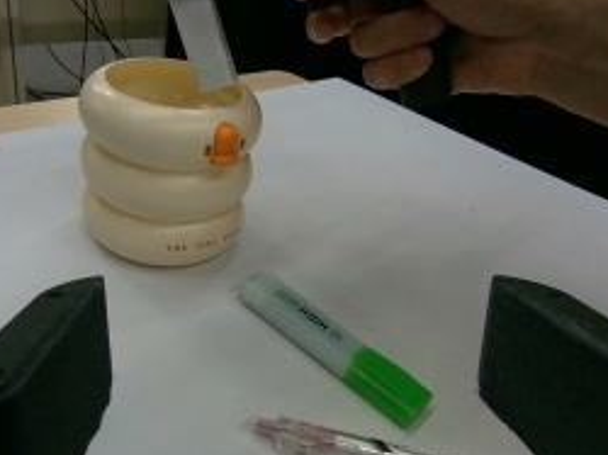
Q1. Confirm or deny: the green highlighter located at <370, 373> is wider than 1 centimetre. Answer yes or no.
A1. Yes

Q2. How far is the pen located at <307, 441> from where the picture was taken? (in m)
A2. The pen located at <307, 441> sits about 0.237 metres away.

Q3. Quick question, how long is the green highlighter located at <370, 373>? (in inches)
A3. Approximately 4.6 inches.

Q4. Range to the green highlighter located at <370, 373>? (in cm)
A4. Maybe 26.5 centimetres.

